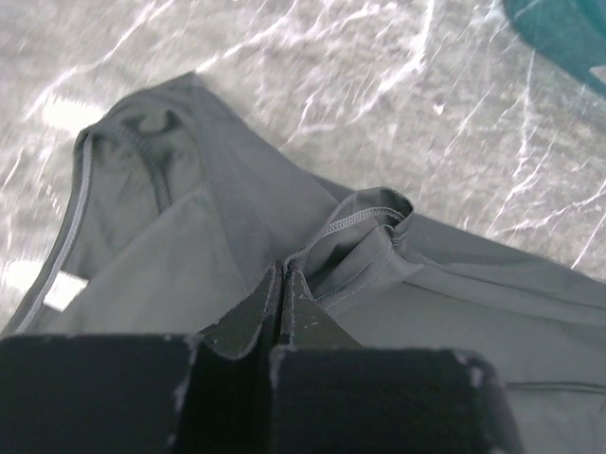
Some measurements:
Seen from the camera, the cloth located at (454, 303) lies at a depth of 32 centimetres.
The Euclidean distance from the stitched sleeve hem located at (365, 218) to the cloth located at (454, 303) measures 14 centimetres.
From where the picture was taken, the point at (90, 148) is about 24 centimetres away.
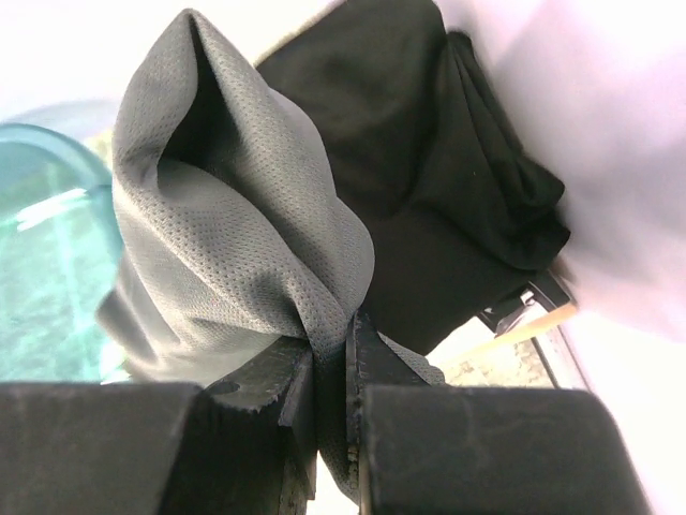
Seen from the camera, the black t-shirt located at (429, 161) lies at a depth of 27 centimetres.
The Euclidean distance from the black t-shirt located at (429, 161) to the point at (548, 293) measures 12 centimetres.
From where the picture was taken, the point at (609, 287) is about 25 centimetres away.
